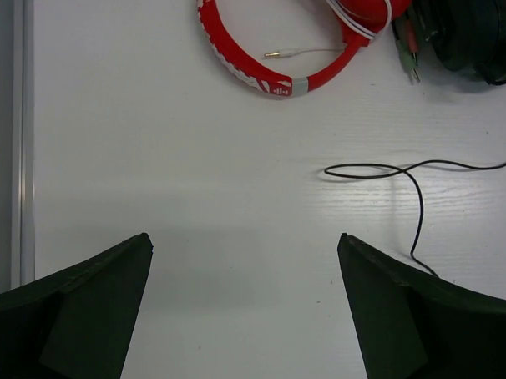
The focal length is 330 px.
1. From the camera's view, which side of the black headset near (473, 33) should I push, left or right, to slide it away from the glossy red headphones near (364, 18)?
left
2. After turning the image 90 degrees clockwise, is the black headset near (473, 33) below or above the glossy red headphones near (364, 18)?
below
